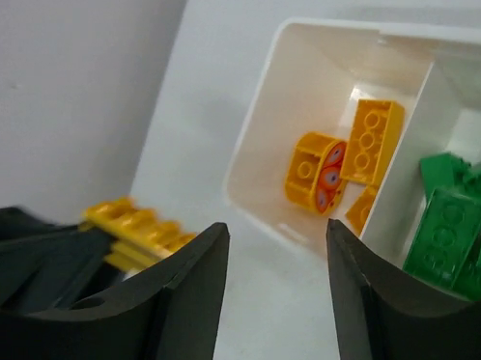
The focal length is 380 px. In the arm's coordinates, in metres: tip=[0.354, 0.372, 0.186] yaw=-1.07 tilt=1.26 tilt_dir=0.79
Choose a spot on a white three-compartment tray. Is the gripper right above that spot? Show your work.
White three-compartment tray: at (480, 93)
Going straight down, the gripper lands at: (413, 249)
Error right in the image ~ 0.050 m
Error up in the image ~ 0.092 m
Image right, in the arm's axes = (cos(yaw), sin(yaw)) = (cos(-1.07), sin(-1.07)) = (0.480, -0.877)
Image up, in the arm's axes = (-sin(yaw), cos(yaw)) = (0.877, 0.480)
Move = error right * image right + error up * image up = 0.050 * (0.480, -0.877) + 0.092 * (0.877, 0.480) = (0.105, 0.000) m
New position = tip + move = (0.354, 0.372) + (0.105, 0.000) = (0.459, 0.372) m
Distance to move = sqrt(0.105**2 + 0.000**2) = 0.105 m
Lined up (within 0.02 m)? 0.105 >= 0.02, so no
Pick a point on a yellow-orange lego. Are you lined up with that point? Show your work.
Yellow-orange lego: at (378, 124)
Going straight down, the gripper lands at: (413, 249)
Error right in the image ~ -0.022 m
Error up in the image ~ 0.094 m
Image right, in the arm's axes = (cos(yaw), sin(yaw)) = (cos(-1.07), sin(-1.07)) = (0.480, -0.877)
Image up, in the arm's axes = (-sin(yaw), cos(yaw)) = (0.877, 0.480)
Move = error right * image right + error up * image up = -0.022 * (0.480, -0.877) + 0.094 * (0.877, 0.480) = (0.072, 0.064) m
New position = tip + move = (0.354, 0.372) + (0.072, 0.064) = (0.426, 0.436) m
Distance to move = sqrt(0.072**2 + 0.064**2) = 0.096 m
Lined up (within 0.02 m)? 0.096 >= 0.02, so no
